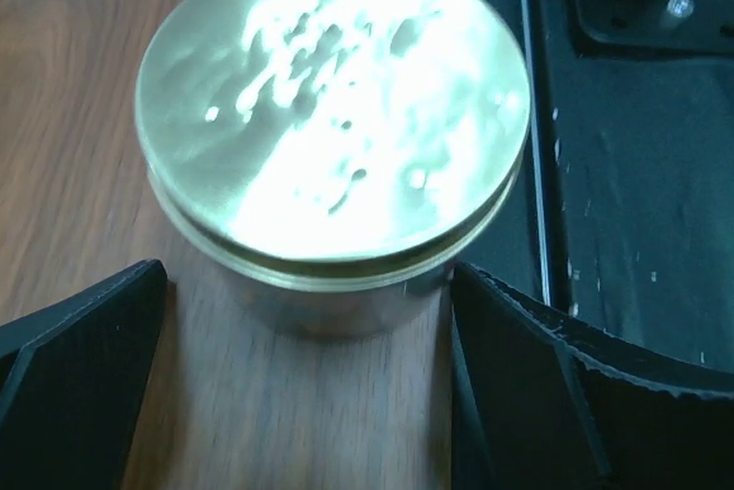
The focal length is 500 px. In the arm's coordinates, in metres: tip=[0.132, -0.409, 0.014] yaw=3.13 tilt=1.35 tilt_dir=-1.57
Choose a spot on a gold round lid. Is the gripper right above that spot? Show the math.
Gold round lid: pixel (335, 95)
Where the gripper would land: (309, 276)
Error right in the image ≈ 0.011 m
Error up in the image ≈ 0.015 m
Image right, in the arm's axes = (cos(yaw), sin(yaw)) = (cos(3.13), sin(3.13)) = (-1.000, 0.012)
Image up, in the arm's axes = (-sin(yaw), cos(yaw)) = (-0.012, -1.000)
Move = error right × image right + error up × image up = 0.011 × (-1.000, 0.012) + 0.015 × (-0.012, -1.000) = (-0.011, -0.015) m
New position = tip + move = (0.132, -0.409) + (-0.011, -0.015) = (0.121, -0.424) m
Length of the move = √((-0.011)² + (-0.015)²) = 0.019 m
Lined up (within 0.02 m)? 0.019 < 0.02, so yes
